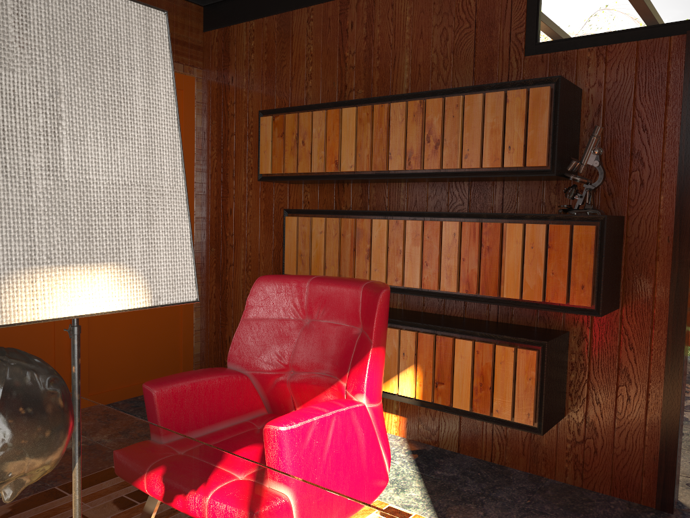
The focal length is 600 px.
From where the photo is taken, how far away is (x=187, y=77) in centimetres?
394

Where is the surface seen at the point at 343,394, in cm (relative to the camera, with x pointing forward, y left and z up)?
(198, 1, -45)

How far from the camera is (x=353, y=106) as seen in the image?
9.66 ft

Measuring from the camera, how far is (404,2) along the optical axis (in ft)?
10.1

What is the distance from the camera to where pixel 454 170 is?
2.64 m

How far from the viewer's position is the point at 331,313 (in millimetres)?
2110

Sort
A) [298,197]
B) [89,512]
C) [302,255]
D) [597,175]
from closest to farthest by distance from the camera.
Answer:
[89,512] < [597,175] < [302,255] < [298,197]

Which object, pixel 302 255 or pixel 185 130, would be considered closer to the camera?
pixel 302 255

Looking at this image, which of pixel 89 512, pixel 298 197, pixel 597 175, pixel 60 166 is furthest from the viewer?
pixel 298 197

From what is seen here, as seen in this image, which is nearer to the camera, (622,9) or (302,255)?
(622,9)

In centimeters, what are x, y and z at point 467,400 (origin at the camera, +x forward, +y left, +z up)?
(262, -54, -62)

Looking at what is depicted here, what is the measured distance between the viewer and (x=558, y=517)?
238 centimetres

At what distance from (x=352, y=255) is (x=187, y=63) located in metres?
1.91

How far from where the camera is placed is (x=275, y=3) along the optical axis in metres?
3.60

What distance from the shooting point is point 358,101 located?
2.92 m

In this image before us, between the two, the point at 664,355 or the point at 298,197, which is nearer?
the point at 664,355

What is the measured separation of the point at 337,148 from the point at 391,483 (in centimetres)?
160

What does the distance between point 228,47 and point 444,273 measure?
223 centimetres

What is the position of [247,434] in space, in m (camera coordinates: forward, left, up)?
(1.93, 0.31, -0.56)

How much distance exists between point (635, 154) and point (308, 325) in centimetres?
152

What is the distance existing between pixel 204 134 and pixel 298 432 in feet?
9.73

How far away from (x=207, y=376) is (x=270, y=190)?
6.36ft

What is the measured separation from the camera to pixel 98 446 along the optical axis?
1378 mm
